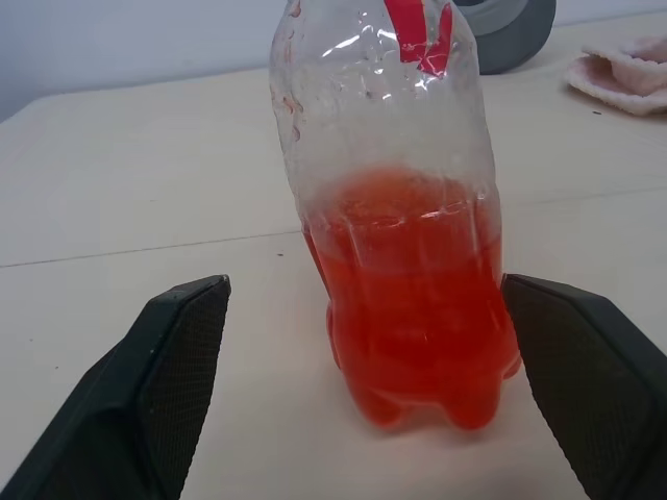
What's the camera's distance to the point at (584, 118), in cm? Around 30.9 centimeters
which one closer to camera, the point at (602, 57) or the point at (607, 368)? The point at (607, 368)
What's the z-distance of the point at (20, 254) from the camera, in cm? Around 26.2 centimeters
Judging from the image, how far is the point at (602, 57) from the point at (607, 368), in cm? Around 37.5 centimeters
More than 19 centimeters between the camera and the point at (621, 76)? Yes
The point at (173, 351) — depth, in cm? Around 6.8 centimeters
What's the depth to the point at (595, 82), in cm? Around 32.7 centimeters
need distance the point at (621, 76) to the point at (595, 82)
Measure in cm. Around 2.1 centimeters
